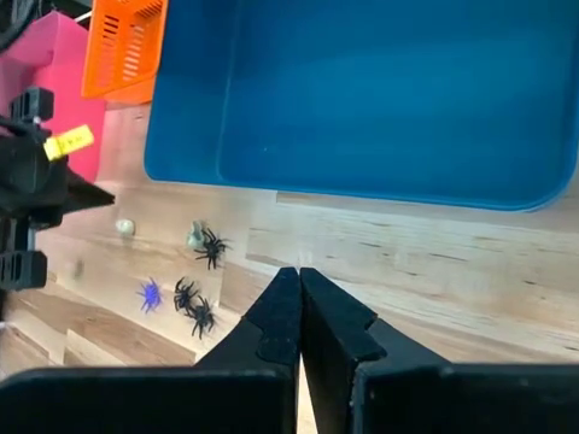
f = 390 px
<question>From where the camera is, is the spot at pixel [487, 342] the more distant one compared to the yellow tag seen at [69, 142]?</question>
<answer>Nope</answer>
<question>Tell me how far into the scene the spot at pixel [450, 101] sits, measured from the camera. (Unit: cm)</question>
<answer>~22.6 cm</answer>
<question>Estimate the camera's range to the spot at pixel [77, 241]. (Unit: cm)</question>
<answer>~46.4 cm</answer>
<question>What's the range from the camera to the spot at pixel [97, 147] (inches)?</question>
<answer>~17.7 in</answer>
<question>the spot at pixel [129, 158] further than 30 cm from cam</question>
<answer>Yep</answer>
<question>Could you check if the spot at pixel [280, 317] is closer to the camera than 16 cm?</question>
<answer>Yep</answer>
